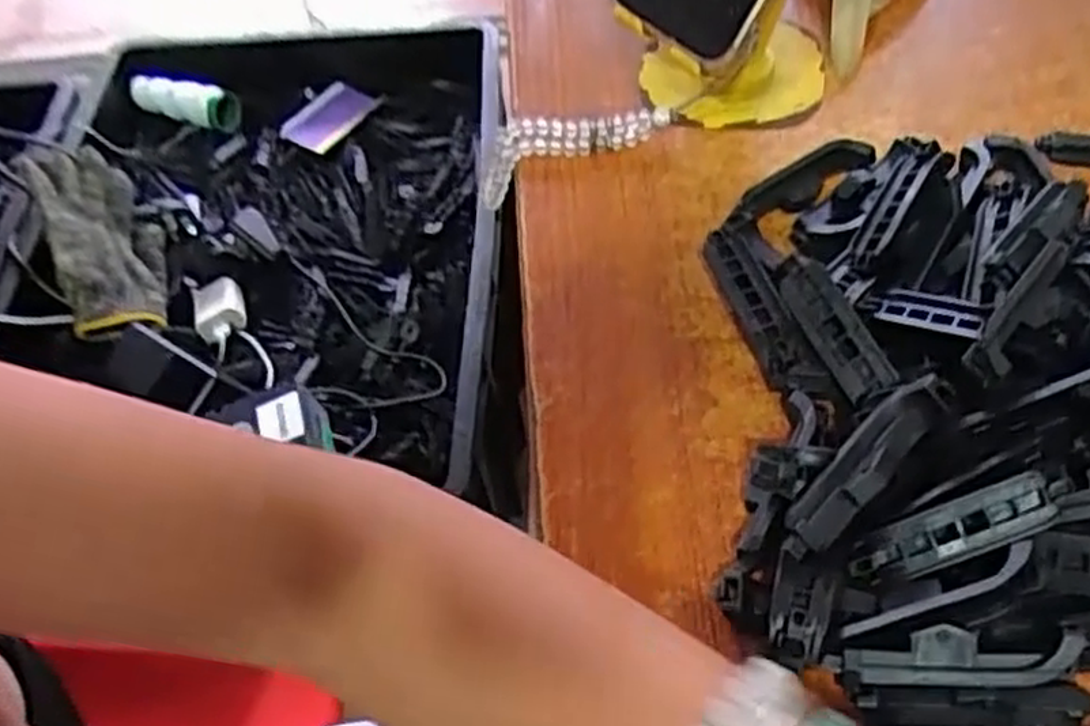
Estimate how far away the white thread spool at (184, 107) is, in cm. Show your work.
Opposite edges: (129, 90), (240, 113)
True span: about 12.0 cm
Span in the image = sqrt((240 - 129)^2 + (113 - 90)^2) = 113 px
Focal length: about 940 px
Distance = focal length * true span / span in the image = 940 * 12.0 / 113 = 99.8 cm
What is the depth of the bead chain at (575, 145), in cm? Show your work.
Opposite edges: (481, 201), (668, 115)
True span: about 9.8 cm
Span in the image = sqrt((668 - 481)^2 + (201 - 115)^2) = 206 px
Distance = focal length * true span / span in the image = 940 * 9.8 / 206 = 44.7 cm
